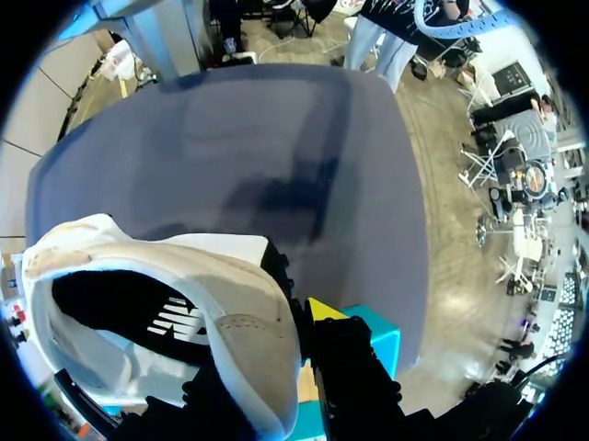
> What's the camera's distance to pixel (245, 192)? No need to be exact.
roughly 37 cm
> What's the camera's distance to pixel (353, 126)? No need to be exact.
roughly 42 cm
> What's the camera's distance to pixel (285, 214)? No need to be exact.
roughly 38 cm
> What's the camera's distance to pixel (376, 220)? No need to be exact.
roughly 42 cm
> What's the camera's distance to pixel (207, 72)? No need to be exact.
roughly 36 cm
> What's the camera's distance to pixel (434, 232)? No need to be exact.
roughly 138 cm
